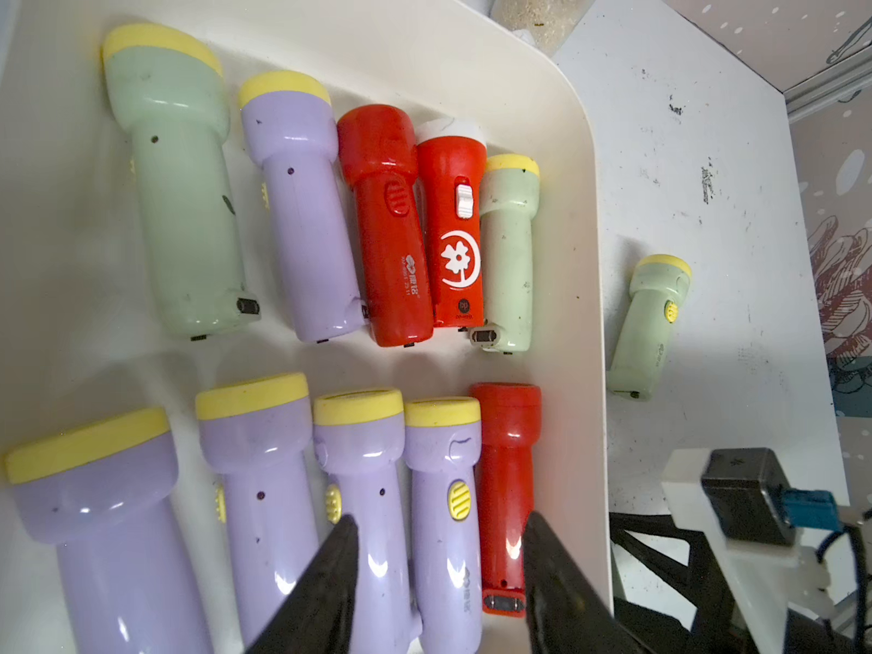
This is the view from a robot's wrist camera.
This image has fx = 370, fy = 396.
The cream storage box at (568, 112): still ahead of the fingertips after they advance 37 centimetres in the direction they face?
no

Which way should I jog the tool to line it up with the cream storage box at (568, 112), left or right?
right

